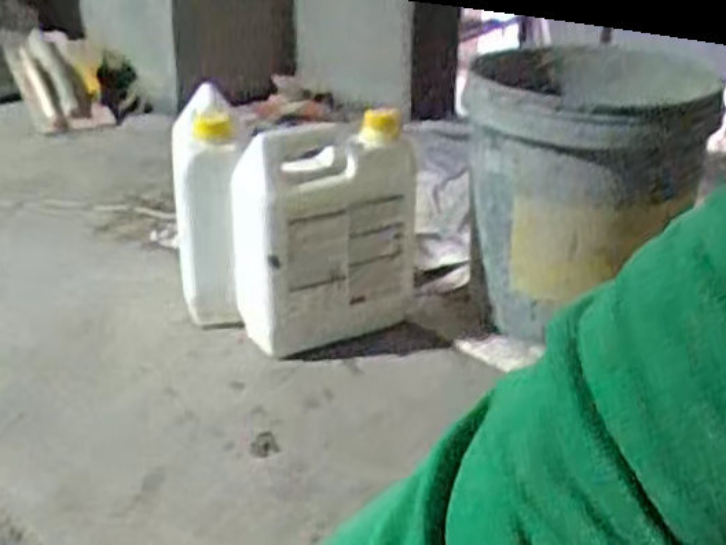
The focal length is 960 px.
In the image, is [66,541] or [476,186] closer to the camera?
[66,541]

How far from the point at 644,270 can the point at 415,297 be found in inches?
39.55

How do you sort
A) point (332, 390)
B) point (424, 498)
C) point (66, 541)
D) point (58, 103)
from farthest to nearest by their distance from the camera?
point (58, 103) > point (332, 390) > point (66, 541) > point (424, 498)

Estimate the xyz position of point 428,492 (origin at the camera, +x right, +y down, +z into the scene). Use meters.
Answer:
(0.016, 0.055, 0.239)

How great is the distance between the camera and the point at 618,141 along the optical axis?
41.53 inches

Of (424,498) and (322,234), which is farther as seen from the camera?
(322,234)

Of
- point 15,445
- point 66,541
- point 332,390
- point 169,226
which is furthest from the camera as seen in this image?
point 169,226

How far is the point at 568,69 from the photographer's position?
107.4cm

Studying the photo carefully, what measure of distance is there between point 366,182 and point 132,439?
376 mm

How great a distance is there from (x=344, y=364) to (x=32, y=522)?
38.8cm

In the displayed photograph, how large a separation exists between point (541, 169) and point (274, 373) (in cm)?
37.5

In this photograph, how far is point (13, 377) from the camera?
1077 millimetres

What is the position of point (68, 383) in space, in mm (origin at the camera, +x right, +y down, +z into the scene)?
(-311, 117, 1019)

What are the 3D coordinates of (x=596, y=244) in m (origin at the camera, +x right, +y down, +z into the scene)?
(0.263, -0.032, 1.079)

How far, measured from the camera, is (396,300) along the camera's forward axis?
3.948 feet

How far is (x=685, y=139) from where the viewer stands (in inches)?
43.79

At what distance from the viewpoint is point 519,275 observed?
1117 mm

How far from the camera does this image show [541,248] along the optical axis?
3.498 feet

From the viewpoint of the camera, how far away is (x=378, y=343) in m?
1.174

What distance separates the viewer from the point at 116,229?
141.9cm

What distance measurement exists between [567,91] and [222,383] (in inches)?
19.64

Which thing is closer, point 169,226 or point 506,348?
point 506,348

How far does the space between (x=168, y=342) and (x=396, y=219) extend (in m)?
0.308
